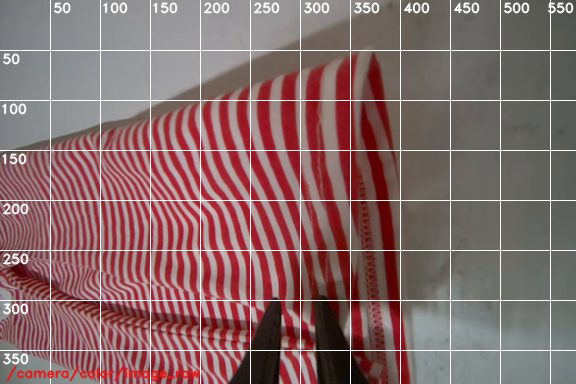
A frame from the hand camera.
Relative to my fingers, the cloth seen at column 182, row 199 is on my left.
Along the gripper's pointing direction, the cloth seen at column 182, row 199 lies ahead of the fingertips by 1.7 inches.
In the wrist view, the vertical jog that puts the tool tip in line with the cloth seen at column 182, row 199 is 1.1 inches up.
